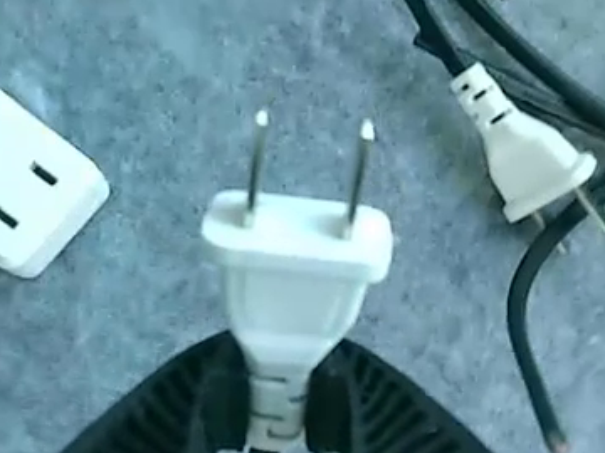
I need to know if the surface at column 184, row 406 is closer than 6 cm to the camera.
no
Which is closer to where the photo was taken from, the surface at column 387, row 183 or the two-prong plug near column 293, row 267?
the two-prong plug near column 293, row 267
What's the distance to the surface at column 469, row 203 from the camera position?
19.0 cm
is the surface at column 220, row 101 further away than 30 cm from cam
no
